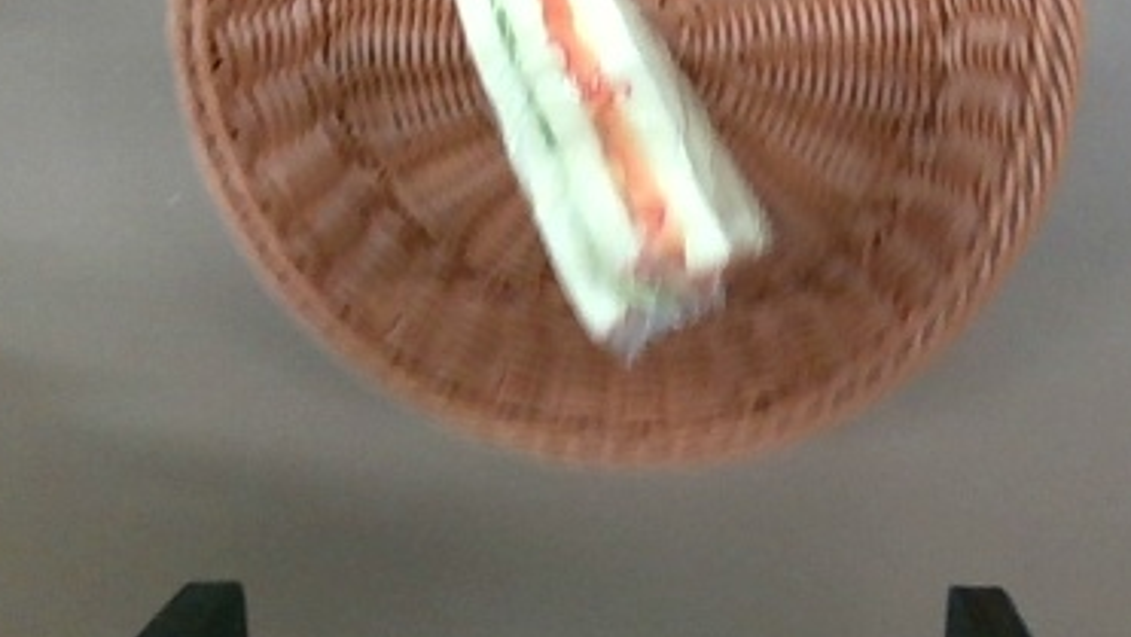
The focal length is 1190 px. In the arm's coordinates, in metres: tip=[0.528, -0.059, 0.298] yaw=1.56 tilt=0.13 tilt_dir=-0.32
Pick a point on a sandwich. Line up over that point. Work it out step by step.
Sandwich: at (602, 147)
Where the gripper would land: (669, 238)
Error right in the picture ≈ -0.020 m
Error up in the picture ≈ 0.021 m
Picture right, in the arm's axes = (cos(yaw), sin(yaw)) = (cos(1.56), sin(1.56)) = (0.011, 1.000)
Picture up, in the arm's axes = (-sin(yaw), cos(yaw)) = (-1.000, 0.011)
Move = error right × picture right + error up × picture up = -0.020 × (0.011, 1.000) + 0.021 × (-1.000, 0.011) = (-0.021, -0.020) m
Goal = tip + move = (0.528, -0.059) + (-0.021, -0.020) = (0.507, -0.079) m
Length of the move = √((-0.021)² + (-0.020)²) = 0.029 m
Lined up before moving (within 0.02 m)? 0.029 ≥ 0.02, so no
